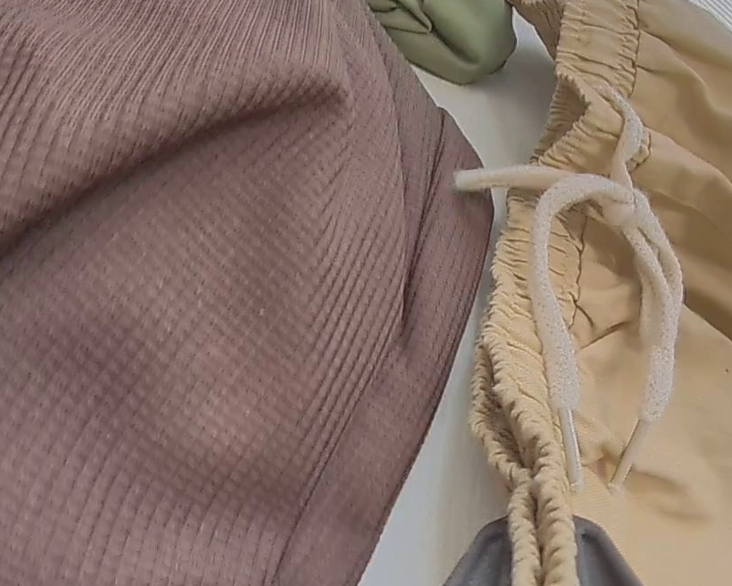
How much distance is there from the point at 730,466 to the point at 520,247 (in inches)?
4.18

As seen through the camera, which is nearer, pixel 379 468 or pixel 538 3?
pixel 379 468

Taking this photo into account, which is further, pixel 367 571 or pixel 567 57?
pixel 567 57

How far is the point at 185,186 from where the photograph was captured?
0.090 meters

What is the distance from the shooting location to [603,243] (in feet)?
0.429

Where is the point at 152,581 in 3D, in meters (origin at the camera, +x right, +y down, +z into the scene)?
(-0.037, 0.044, 0.068)

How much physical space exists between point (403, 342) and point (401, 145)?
59 mm

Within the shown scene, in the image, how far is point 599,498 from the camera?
0.334 ft

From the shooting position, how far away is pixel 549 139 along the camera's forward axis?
148 mm

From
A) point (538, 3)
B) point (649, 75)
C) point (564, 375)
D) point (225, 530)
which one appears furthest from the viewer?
point (538, 3)

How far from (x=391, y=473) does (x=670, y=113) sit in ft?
0.477

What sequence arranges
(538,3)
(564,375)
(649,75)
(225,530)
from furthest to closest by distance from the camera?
(538,3) → (649,75) → (564,375) → (225,530)

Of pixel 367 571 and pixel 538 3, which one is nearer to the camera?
pixel 367 571

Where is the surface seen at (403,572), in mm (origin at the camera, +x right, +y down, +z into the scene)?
(5, 63, 98)

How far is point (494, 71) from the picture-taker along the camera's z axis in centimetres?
20.1

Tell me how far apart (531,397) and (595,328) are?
0.044 m

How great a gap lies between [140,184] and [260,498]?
0.060 meters

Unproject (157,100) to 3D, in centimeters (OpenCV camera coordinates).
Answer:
(-3.9, -3.4, 8.2)

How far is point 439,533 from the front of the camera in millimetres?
103

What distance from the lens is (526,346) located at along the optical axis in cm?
10.6

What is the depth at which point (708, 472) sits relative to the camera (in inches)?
4.51

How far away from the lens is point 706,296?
0.449ft

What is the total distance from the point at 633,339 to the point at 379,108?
0.099 metres
